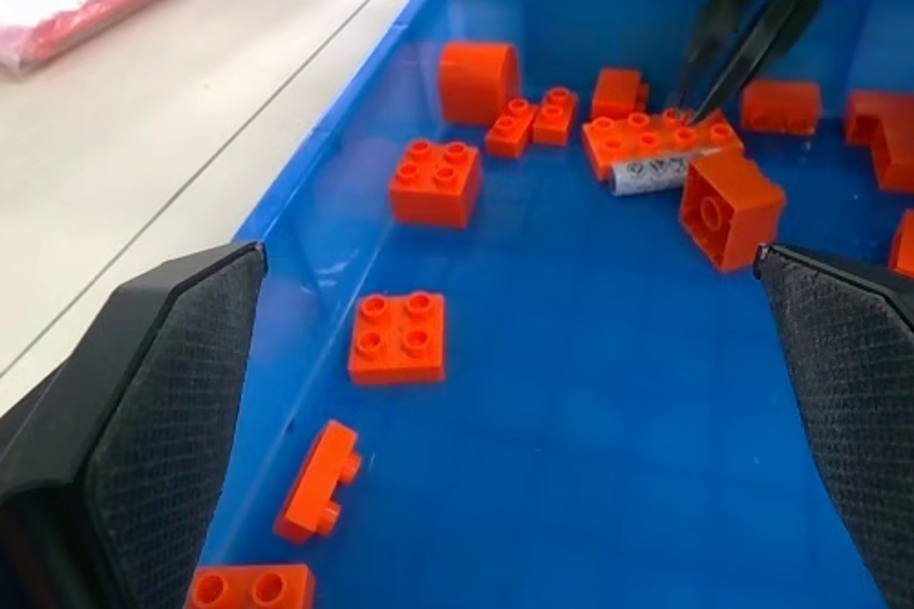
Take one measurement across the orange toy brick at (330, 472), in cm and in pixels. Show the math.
True size ≈ 3.3 cm
Edge pixels: (296, 541), (351, 430)
Size in the image = √((351 − 296)² + (541 − 430)²) = 124 px
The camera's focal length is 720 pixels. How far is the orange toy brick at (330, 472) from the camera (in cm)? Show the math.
Depth = focal length × true size ÷ size in the image = 720 × 3.3 ÷ 124 = 19.2 cm
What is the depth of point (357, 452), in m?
0.220
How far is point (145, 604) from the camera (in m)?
0.063
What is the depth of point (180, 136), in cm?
37.6
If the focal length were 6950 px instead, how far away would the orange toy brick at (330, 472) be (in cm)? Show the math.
Depth = focal length × true size ÷ size in the image = 6950 × 3.3 ÷ 124 = 185.0 cm
